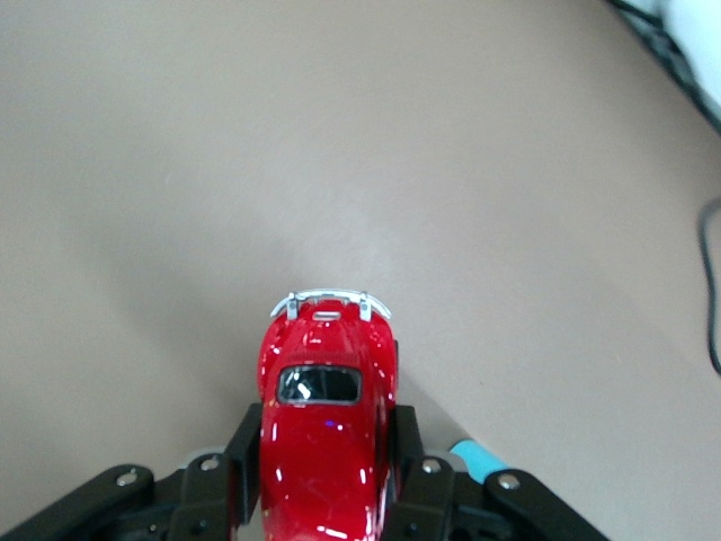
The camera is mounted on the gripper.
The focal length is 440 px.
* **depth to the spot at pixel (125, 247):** 28 cm
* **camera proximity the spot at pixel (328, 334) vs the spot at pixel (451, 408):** the spot at pixel (328, 334)
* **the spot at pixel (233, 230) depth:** 29 cm
